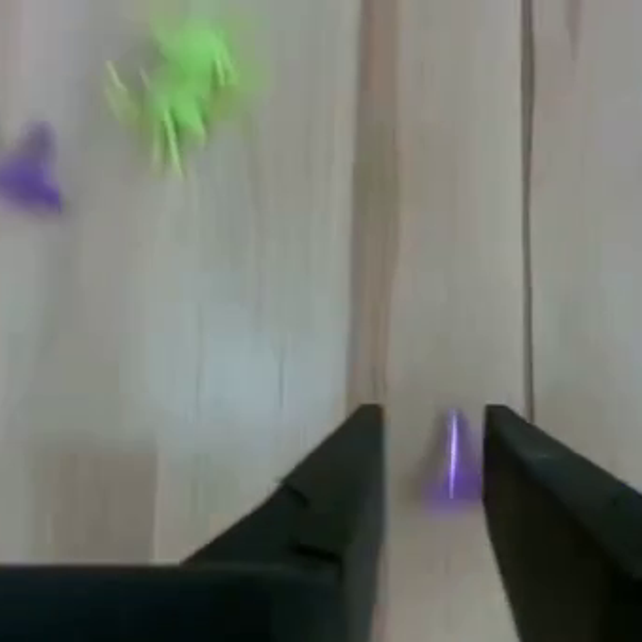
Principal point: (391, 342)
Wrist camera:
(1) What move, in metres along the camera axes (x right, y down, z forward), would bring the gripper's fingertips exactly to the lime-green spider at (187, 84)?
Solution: [-0.060, -0.081, 0.042]
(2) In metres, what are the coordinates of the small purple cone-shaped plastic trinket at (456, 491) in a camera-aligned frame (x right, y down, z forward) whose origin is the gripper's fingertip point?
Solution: [0.006, 0.019, 0.037]
